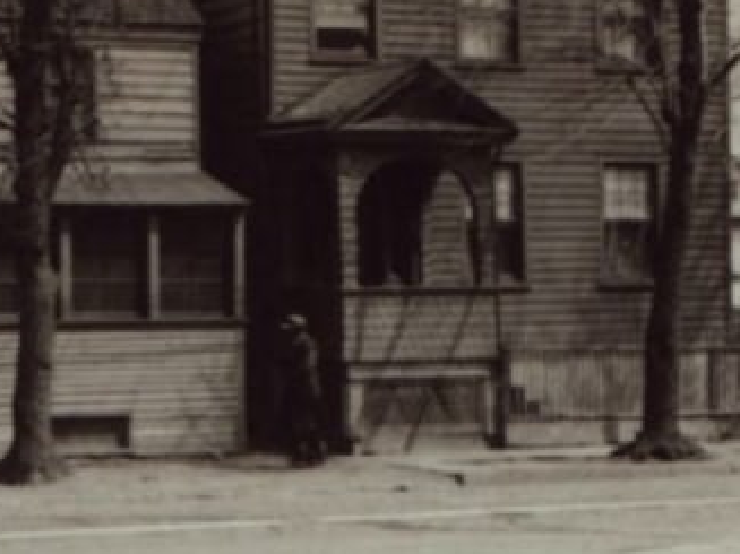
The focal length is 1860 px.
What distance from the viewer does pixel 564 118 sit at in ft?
94.5

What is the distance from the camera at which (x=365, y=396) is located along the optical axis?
2481 cm

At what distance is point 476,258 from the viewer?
2675 centimetres

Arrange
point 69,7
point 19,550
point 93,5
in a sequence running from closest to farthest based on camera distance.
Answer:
point 19,550 → point 69,7 → point 93,5

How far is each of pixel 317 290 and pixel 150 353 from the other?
103 inches

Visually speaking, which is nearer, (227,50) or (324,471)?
(324,471)

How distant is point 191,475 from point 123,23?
7.08 m

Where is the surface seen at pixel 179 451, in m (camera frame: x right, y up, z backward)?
(-2.57, -2.35, -25.00)

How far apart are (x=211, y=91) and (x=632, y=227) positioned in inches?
273

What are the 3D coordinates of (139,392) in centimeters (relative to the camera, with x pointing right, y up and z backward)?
(-310, -155, -2483)

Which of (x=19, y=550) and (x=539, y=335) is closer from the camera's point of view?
(x=19, y=550)

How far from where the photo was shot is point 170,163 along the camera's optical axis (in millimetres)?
26024

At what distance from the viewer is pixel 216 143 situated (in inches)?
1113

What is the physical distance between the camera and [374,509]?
1811cm

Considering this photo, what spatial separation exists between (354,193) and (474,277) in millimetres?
2482

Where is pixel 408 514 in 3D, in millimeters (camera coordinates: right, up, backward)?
(353, -2219, -17471)

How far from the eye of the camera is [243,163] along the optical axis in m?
27.6

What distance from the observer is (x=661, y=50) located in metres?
24.6

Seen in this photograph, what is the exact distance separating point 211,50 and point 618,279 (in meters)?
7.25

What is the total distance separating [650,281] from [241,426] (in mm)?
7510

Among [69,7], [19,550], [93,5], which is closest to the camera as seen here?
[19,550]

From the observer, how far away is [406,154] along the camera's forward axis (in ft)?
83.9

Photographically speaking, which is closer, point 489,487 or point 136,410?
point 489,487
